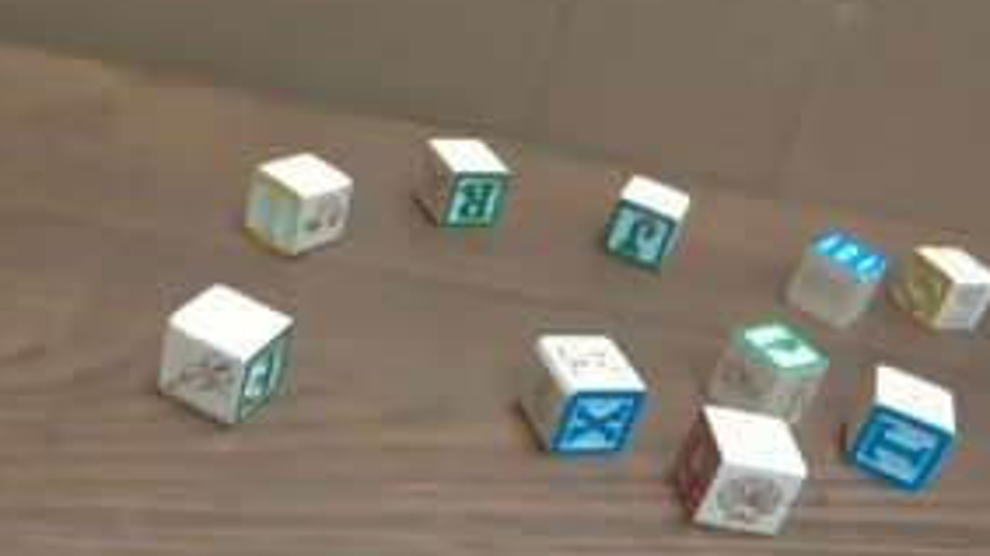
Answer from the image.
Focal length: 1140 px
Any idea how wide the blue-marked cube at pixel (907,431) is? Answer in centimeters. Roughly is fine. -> 3
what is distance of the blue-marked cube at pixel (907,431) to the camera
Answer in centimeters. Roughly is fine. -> 42
